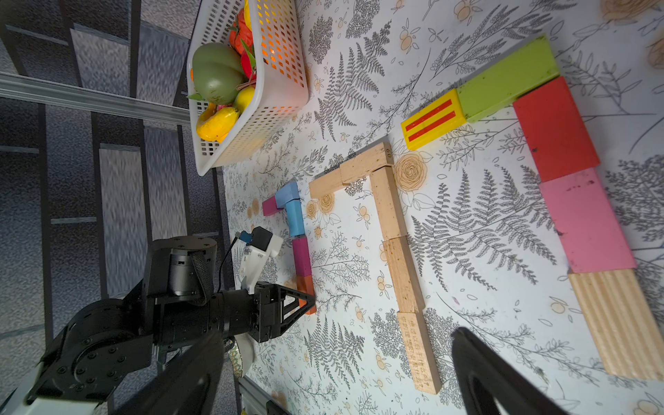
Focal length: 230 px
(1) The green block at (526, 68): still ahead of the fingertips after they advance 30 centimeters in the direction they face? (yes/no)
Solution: No
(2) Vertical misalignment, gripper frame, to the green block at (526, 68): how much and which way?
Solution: Up 9.8 centimeters
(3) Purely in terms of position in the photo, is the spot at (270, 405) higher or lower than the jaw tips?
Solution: Lower
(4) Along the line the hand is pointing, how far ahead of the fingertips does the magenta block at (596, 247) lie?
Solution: 6.3 centimeters
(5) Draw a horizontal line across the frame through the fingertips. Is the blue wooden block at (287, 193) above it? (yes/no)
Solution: Yes
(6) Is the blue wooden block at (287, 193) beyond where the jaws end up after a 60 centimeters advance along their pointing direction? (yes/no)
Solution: No
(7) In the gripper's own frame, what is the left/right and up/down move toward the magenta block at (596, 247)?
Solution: Right 16.8 centimeters; up 0.0 centimeters
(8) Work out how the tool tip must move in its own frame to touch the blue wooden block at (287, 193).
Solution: Left 9.1 centimeters; down 7.8 centimeters; forward 32.8 centimeters
